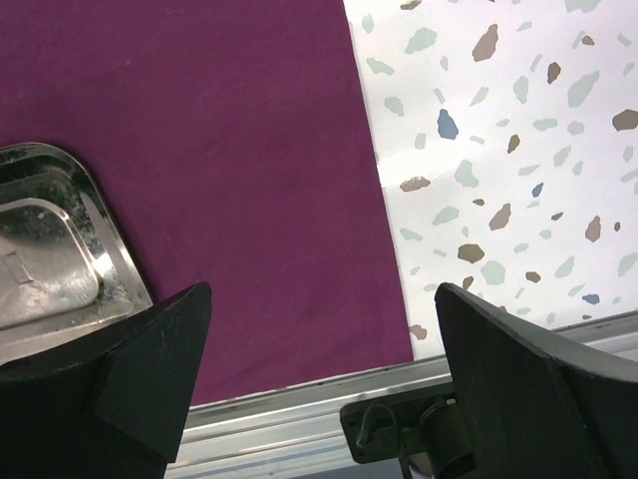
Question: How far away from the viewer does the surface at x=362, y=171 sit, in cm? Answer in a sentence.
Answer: The range from the camera to the surface at x=362, y=171 is 27.3 cm.

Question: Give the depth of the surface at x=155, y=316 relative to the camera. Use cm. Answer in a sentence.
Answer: From where the picture was taken, the surface at x=155, y=316 is about 10.5 cm away.

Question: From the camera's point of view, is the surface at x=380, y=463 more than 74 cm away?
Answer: No

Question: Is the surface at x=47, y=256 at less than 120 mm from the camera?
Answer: No

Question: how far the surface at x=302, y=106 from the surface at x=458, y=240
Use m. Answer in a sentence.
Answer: The distance of the surface at x=302, y=106 from the surface at x=458, y=240 is about 0.151 m.

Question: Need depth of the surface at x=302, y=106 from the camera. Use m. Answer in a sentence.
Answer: From the viewpoint of this photo, the surface at x=302, y=106 is 0.254 m away.

